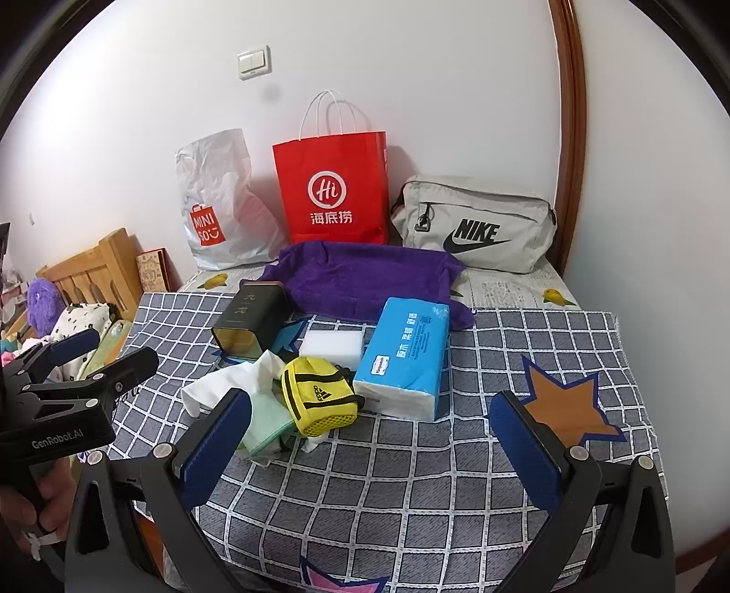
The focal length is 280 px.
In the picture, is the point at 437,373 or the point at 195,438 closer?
the point at 195,438

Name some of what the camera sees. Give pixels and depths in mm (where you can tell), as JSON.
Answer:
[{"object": "blue tissue pack", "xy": [404, 361], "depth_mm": 297}, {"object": "yellow mesh pouch", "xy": [320, 397]}]

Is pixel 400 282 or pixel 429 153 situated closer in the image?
pixel 400 282

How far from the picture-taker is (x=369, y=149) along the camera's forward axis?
1.620ft

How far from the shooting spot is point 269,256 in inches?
24.54

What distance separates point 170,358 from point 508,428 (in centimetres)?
50.1

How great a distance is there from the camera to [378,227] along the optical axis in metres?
0.594

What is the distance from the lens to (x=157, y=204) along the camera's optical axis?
0.698 m

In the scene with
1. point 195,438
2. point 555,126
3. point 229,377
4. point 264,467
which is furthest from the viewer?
point 555,126

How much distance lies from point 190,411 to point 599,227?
0.864 meters

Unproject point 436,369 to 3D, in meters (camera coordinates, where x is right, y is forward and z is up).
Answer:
(0.069, 0.288, -0.062)

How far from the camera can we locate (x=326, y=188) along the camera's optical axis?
551 millimetres

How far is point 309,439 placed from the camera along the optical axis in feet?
0.915

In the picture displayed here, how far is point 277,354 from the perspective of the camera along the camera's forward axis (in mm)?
389

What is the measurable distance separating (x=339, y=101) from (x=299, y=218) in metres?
0.311

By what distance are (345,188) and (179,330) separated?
0.442 meters

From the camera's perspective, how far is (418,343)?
31.6 centimetres

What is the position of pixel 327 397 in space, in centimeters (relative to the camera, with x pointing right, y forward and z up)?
(-4.6, 28.9, -9.4)
